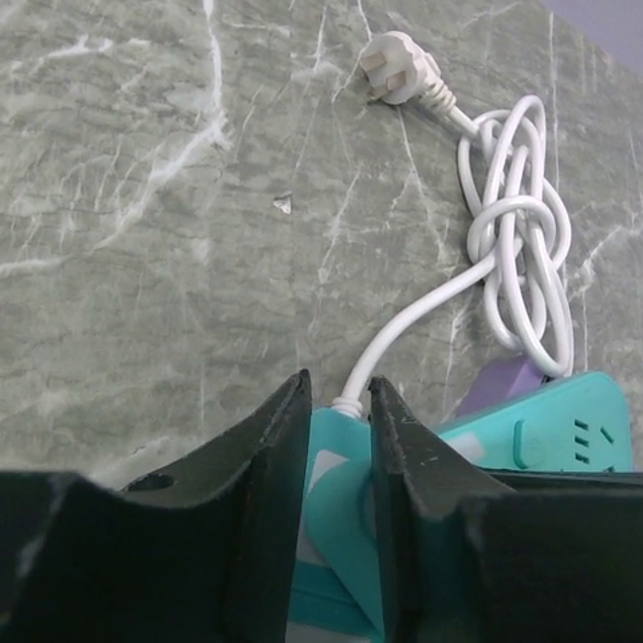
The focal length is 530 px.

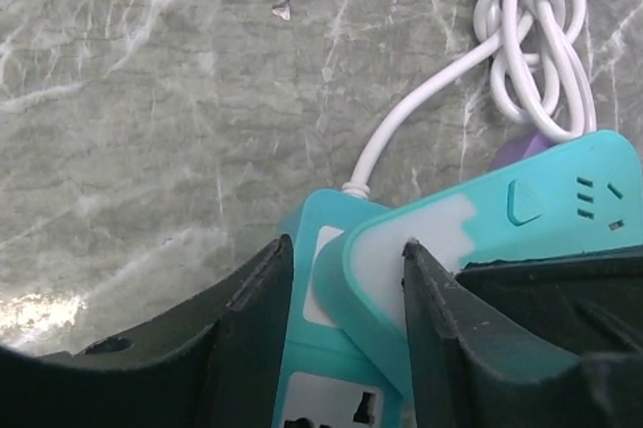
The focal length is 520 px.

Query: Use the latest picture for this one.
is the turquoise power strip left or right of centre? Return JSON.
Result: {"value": "right"}
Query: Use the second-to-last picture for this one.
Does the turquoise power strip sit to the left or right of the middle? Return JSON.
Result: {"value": "right"}
